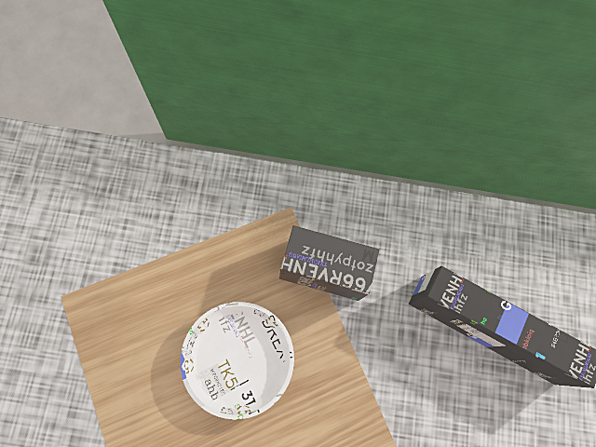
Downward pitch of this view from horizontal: 74 deg
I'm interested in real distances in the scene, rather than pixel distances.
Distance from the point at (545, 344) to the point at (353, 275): 19 cm
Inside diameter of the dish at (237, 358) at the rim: 10 cm
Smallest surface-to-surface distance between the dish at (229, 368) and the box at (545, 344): 13 cm
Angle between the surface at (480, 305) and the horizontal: 0 deg
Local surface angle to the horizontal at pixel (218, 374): 0 deg
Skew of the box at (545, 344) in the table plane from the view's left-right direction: 29 deg
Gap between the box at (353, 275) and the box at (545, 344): 5 cm
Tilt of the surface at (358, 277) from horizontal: 0 deg
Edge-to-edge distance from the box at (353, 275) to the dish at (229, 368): 4 cm
